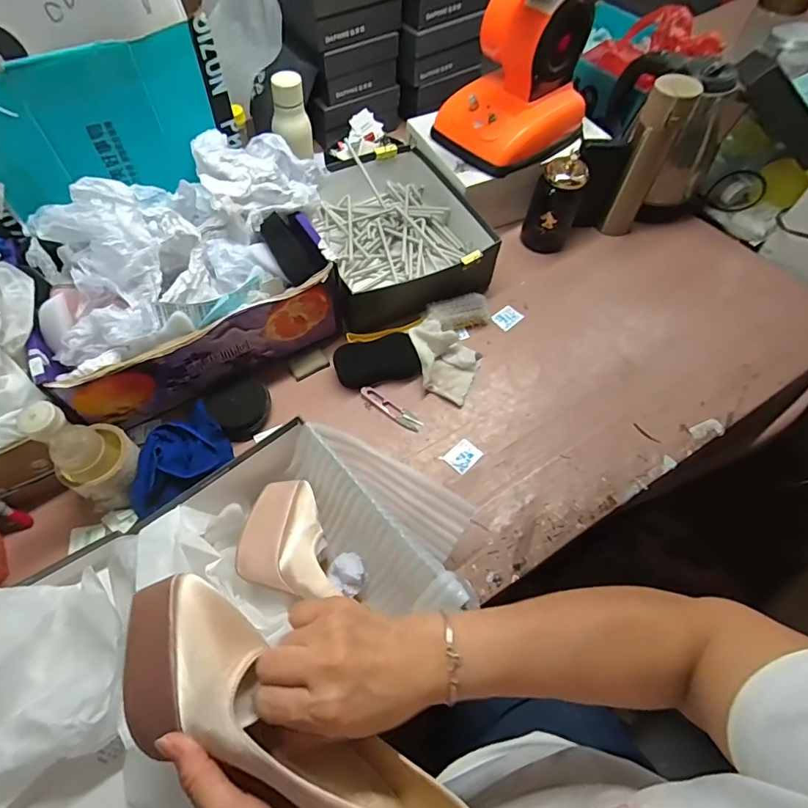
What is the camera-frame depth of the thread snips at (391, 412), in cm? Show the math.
Opposite edges: (360, 389), (419, 429)
Real span across the view ≈ 10.5 cm
Span in pixels = √((419 − 360)² + (429 − 389)²) = 71 px
Focal length ≈ 470 px
Distance = focal length × real span ÷ span in pixels = 470 × 10.5 ÷ 71 = 69.5 cm
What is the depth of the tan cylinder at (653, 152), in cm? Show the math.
Opposite edges: (685, 75), (605, 235)
Real span across the view ≈ 29.2 cm
Span in pixels = √((685 − 605)² + (235 − 75)²) = 179 px
Distance = focal length × real span ÷ span in pixels = 470 × 29.2 ÷ 179 = 76.7 cm
